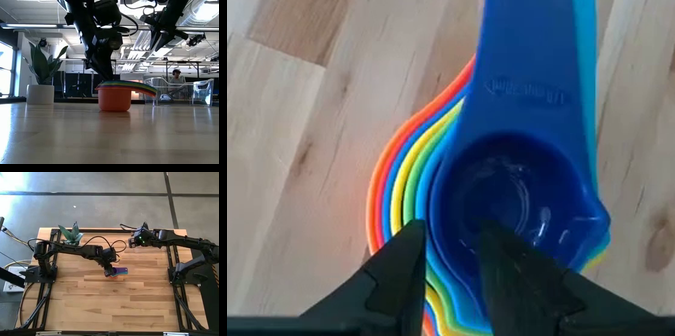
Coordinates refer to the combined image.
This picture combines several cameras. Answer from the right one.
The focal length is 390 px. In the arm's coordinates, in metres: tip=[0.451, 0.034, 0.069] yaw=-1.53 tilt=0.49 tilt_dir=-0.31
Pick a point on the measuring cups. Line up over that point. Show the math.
Measuring cups: at (430, 202)
Going straight down, the gripper lands at: (447, 236)
Offset right in the picture ≈ -0.006 m
Offset up in the picture ≈ 0.010 m
Picture right, in the arm's axes = (cos(yaw), sin(yaw)) = (cos(-1.53), sin(-1.53)) = (0.041, -0.999)
Picture up, in the arm's axes = (-sin(yaw), cos(yaw)) = (0.999, 0.041)
Move = offset right × picture right + offset up × picture up = -0.006 × (0.041, -0.999) + 0.010 × (0.999, 0.041) = (0.010, 0.006) m
New position = tip + move = (0.451, 0.034) + (0.010, 0.006) = (0.461, 0.040) m
Length of the move = √(0.010² + 0.006²) = 0.012 m
Lined up already (within 0.02 m)? 0.012 < 0.02, so yes
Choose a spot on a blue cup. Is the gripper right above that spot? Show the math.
Blue cup: at (516, 191)
Going straight down, the gripper lands at: (447, 236)
Offset right in the picture ≈ 0.027 m
Offset up in the picture ≈ 0.014 m
Picture right, in the arm's axes = (cos(yaw), sin(yaw)) = (cos(-1.53), sin(-1.53)) = (0.041, -0.999)
Picture up, in the arm's axes = (-sin(yaw), cos(yaw)) = (0.999, 0.041)
Move = offset right × picture right + offset up × picture up = 0.027 × (0.041, -0.999) + 0.014 × (0.999, 0.041) = (0.015, -0.026) m
New position = tip + move = (0.451, 0.034) + (0.015, -0.026) = (0.466, 0.008) m
Length of the move = √(0.015² + (-0.026)²) = 0.030 m
Lined up (within 0.02 m)? 0.030 ≥ 0.02, so no
